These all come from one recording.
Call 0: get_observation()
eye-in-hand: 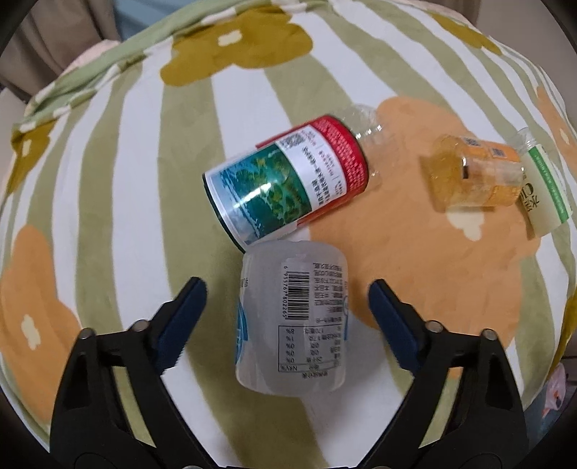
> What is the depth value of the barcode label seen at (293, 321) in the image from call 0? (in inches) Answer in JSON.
{"answer_in": 3.4}
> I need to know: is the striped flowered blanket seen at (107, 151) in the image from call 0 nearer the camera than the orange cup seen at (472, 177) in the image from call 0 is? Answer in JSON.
{"answer": false}
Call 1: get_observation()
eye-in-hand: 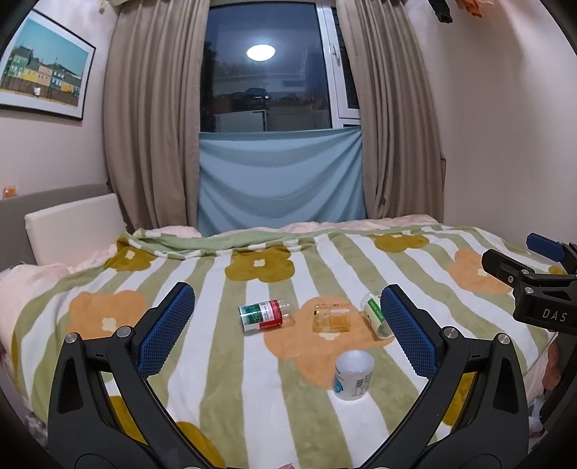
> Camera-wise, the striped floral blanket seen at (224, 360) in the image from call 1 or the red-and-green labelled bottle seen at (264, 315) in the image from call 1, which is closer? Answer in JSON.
{"answer": "striped floral blanket"}
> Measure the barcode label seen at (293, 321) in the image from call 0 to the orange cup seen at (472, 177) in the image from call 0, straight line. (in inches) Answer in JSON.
{"answer_in": 5.8}
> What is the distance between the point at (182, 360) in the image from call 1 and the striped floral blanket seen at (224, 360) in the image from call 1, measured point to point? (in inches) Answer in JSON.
{"answer_in": 3.5}
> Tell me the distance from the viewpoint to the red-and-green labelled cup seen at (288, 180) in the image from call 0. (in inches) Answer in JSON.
{"answer_in": 4.4}
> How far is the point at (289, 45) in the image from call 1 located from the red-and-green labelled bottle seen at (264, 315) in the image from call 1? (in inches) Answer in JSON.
{"answer_in": 63.7}
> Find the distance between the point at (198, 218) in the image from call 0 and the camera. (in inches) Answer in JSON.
{"answer_in": 6.6}
